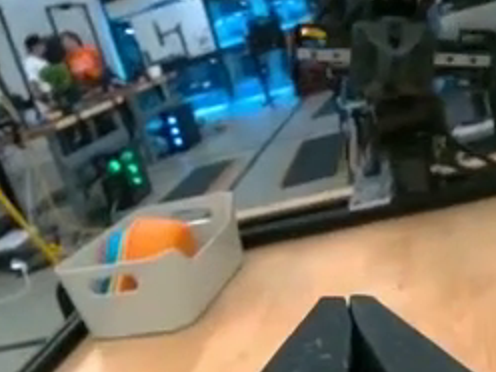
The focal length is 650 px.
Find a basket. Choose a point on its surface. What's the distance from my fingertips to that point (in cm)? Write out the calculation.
Where the fingertips would meet: at (350, 335), depth ~ 11.0 cm
Basket: at (181, 283), depth ~ 61.7 cm
Ahead = object depth - fingertip depth = 61.7 - 11.0 = 50.7 cm
Right of the fingertips ~ -11.4 cm
Down from the fingertips ~ 3.8 cm
Total distance = sqrt(ahead**2 + right**2 + down**2) = sqrt(50.7**2 + (-11.4)**2 + 3.8**2) = 52.1 cm
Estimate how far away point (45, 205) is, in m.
4.607
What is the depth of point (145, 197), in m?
4.921
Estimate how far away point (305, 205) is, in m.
0.835
